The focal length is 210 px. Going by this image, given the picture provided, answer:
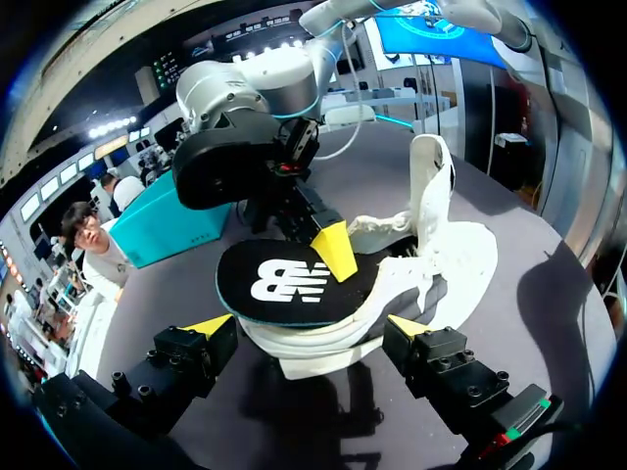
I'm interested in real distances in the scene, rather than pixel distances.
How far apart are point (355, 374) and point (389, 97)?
2.40 meters

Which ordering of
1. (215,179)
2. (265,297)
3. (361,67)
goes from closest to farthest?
1. (265,297)
2. (215,179)
3. (361,67)

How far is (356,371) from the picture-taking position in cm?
16.9

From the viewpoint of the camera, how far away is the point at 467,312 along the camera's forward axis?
0.508ft

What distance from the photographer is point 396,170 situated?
1.453ft

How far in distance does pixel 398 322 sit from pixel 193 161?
0.518ft

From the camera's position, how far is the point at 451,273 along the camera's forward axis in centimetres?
14.7

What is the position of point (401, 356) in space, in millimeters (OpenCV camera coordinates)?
(40, 52, 76)

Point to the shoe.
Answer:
(431, 255)

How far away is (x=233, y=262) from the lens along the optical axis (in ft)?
0.41

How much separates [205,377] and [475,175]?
22.18 inches

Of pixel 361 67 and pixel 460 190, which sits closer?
pixel 460 190

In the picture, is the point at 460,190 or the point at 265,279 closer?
the point at 265,279

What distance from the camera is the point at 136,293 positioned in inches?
13.41

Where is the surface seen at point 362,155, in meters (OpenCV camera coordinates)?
(0.151, -0.249, 0.562)

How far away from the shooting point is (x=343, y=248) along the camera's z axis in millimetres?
144

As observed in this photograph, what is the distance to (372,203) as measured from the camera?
368 mm

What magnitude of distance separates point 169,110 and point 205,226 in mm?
6424
